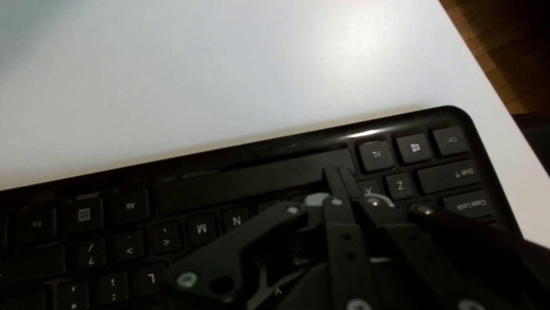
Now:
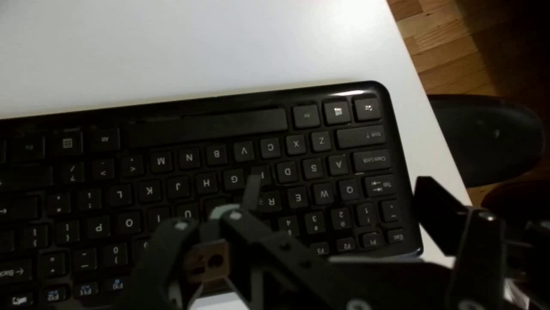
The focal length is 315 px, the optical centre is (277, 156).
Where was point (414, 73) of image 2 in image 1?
[491, 89]
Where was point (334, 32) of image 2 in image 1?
[390, 53]
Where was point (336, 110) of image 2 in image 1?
[412, 145]
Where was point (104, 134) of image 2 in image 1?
[129, 200]
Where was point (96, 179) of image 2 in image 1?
[120, 259]
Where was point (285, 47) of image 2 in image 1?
[336, 75]
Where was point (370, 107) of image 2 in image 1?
[455, 139]
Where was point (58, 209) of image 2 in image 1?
[73, 305]
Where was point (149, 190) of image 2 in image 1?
hidden
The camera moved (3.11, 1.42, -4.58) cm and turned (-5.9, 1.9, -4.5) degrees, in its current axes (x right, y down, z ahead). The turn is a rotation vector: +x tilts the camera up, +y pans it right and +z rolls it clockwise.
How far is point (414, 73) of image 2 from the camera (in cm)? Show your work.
Match in image 1: (491, 89)
Lens distortion: small
Without the rotation = (491, 89) rotated by (5.9, -1.9, 4.5) degrees = (487, 73)
Disparity in x = 487 - 414 = 73 px
Pixels from centre = 487 - 277 = 210 px
Depth = (focal length · move right - pixels from centre · move ahead) / disparity = (315 · 3.11 - 210 · (-4.58)) / 73 = (979.65 - (-961.8)) / 73 = 1941.45 / 73 = 26.6 cm
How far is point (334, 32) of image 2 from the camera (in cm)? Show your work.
Match in image 1: (390, 53)
Lens distortion: small
Without the rotation = (390, 53) rotated by (5.9, -1.9, 4.5) degrees = (392, 26)
Disparity in x = 392 - 334 = 58 px
Pixels from centre = 392 - 277 = 115 px
Depth = (focal length · move right - pixels from centre · move ahead) / disparity = (315 · 3.11 - 115 · (-4.58)) / 58 = (979.65 - (-526.7)) / 58 = 1506.35 / 58 = 26.0 cm
